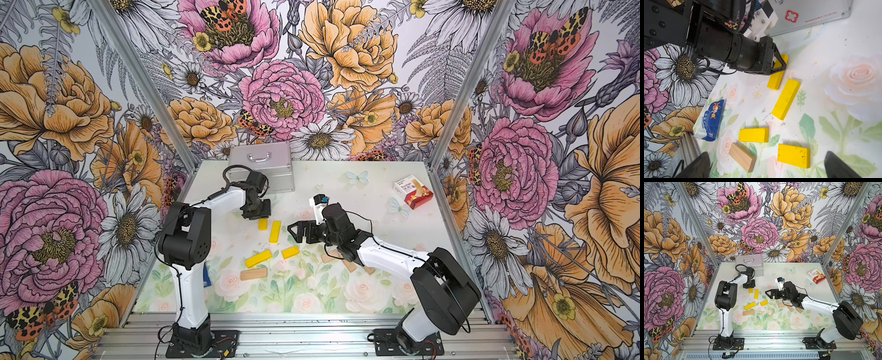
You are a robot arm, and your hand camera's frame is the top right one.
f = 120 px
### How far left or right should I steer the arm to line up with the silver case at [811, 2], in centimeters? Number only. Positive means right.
9.9

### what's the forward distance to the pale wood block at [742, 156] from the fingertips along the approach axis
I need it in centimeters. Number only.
12.9

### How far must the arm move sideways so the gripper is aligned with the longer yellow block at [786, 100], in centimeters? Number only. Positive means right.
4.4

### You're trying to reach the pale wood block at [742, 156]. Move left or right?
left

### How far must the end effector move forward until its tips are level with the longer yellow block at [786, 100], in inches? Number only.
6.7

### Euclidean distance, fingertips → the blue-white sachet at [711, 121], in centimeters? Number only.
39.0

